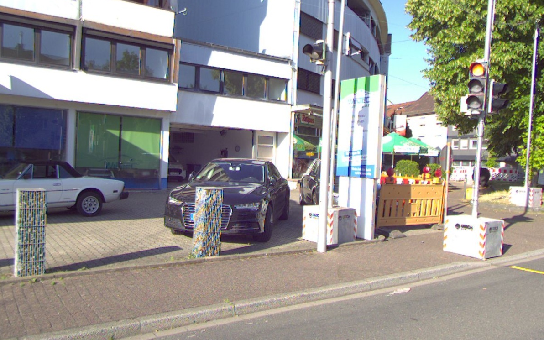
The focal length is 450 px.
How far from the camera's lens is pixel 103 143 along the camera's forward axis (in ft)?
54.6

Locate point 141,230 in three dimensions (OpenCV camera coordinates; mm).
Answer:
(-2435, 1081, 8194)

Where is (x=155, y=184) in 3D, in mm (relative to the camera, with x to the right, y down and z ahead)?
(-4712, 553, 17819)

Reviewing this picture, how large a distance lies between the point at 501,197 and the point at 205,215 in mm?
13962

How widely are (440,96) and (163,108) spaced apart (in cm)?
1061

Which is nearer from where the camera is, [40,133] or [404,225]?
[404,225]

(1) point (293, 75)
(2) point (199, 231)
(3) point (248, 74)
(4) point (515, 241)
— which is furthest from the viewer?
(3) point (248, 74)

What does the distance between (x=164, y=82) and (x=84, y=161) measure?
4136mm

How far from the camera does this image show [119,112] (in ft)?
55.6

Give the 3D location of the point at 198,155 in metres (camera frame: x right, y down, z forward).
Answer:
(-4.28, -0.79, 25.71)

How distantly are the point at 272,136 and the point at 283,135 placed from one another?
0.57 meters

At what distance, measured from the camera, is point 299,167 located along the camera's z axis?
22.7 meters

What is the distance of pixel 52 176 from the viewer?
387 inches

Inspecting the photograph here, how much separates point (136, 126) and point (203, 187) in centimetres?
1203

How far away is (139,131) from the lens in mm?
17453

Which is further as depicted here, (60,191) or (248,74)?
(248,74)

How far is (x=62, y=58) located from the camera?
1632cm

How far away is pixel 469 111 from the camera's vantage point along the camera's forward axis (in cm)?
832

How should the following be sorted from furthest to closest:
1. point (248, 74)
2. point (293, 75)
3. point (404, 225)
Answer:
point (248, 74)
point (293, 75)
point (404, 225)

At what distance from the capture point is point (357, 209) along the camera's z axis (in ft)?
29.4

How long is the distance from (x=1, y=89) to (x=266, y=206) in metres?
10.8

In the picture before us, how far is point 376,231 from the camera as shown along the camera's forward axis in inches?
356

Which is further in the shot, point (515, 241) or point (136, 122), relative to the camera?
point (136, 122)
